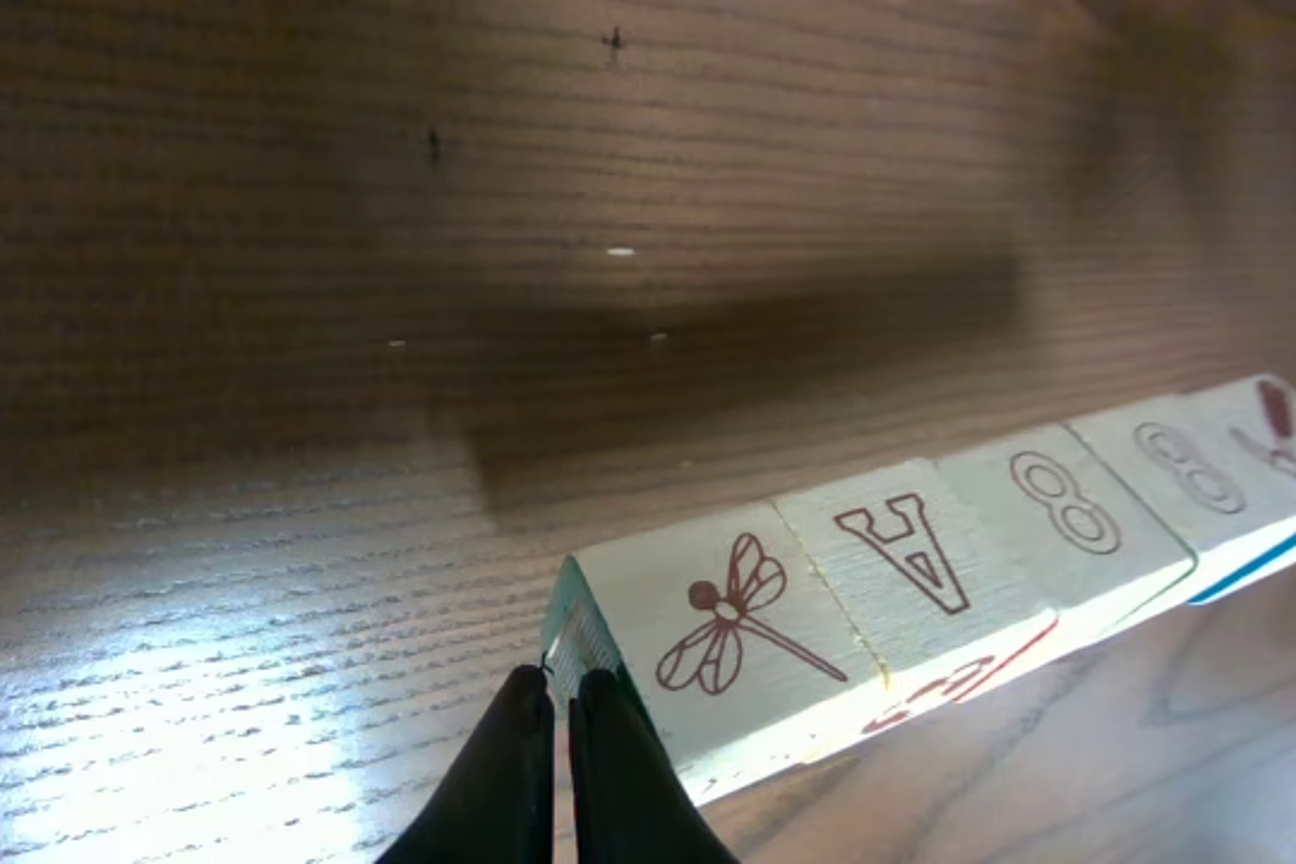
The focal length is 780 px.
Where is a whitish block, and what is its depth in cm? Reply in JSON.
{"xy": [1208, 490], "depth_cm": 12.9}
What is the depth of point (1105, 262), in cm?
21.6
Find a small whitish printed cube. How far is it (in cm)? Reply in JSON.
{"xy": [754, 670], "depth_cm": 9.2}
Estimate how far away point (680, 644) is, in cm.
9.3
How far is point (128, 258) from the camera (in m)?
0.105
